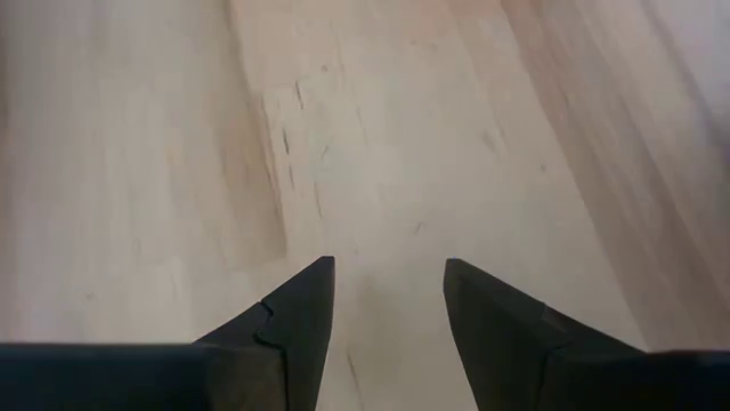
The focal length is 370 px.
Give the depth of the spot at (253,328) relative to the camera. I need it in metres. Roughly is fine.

approx. 0.06 m

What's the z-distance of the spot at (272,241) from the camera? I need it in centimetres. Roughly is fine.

approx. 16 cm

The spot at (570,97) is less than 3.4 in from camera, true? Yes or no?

no

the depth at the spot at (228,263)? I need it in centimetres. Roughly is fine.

approx. 16 cm

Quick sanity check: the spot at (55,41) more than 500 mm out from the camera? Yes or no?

no

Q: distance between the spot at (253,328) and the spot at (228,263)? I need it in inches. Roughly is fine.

approx. 4 in

